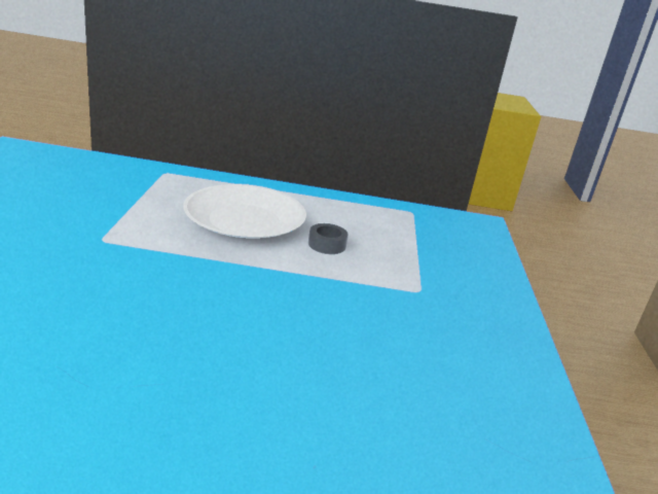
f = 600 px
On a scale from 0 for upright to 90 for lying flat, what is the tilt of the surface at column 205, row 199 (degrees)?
60
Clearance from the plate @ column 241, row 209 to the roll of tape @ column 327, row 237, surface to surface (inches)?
0.5
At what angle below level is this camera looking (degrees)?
28
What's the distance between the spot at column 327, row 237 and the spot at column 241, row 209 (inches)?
5.1
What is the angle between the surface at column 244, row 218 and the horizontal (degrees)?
0
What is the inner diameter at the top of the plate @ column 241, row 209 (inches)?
5.8
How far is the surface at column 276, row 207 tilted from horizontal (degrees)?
24
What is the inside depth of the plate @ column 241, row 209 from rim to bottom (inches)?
0.6
